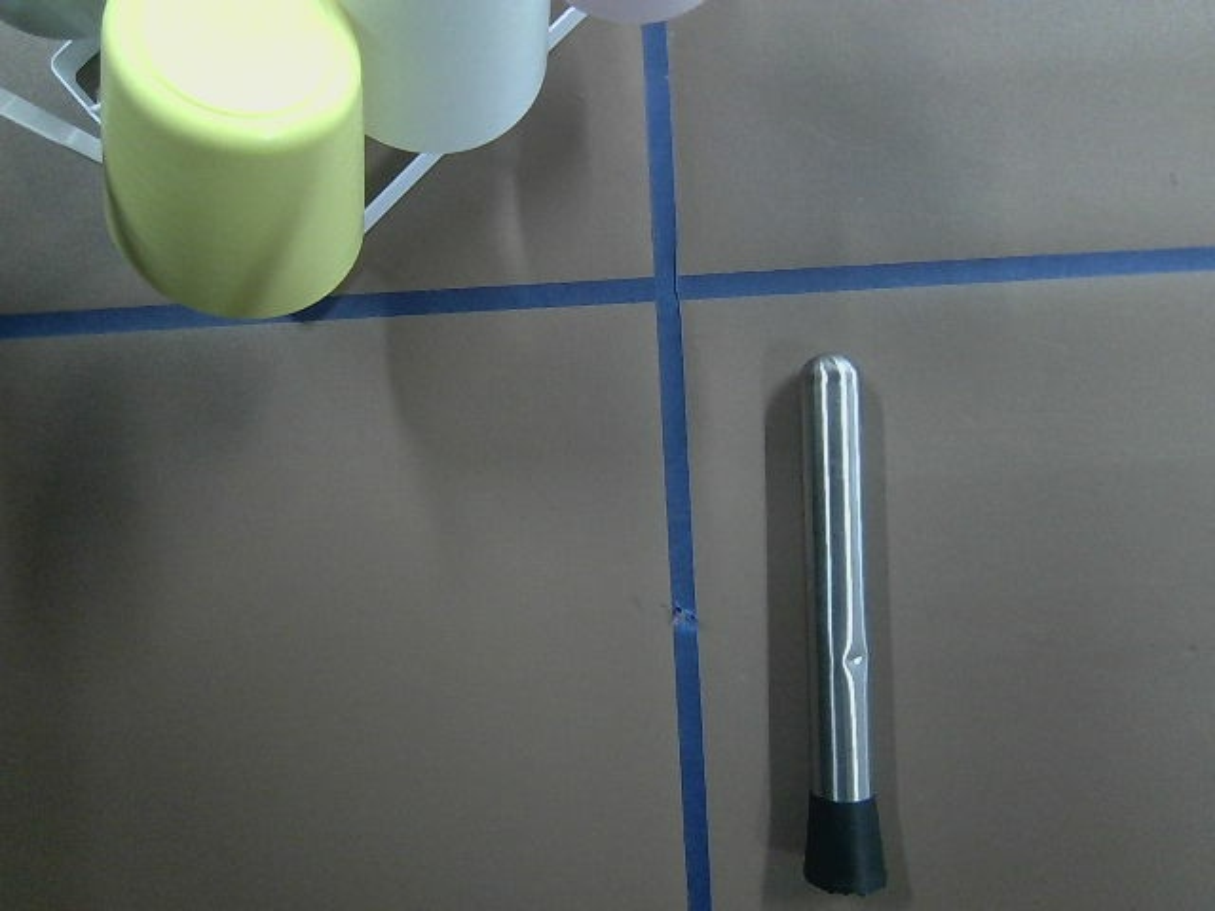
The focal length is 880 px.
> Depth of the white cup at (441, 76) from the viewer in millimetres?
239 millimetres.
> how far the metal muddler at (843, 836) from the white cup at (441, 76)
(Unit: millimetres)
303 millimetres.
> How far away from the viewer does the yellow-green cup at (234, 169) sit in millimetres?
208 millimetres.
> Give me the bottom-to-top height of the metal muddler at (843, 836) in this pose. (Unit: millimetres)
21 millimetres.
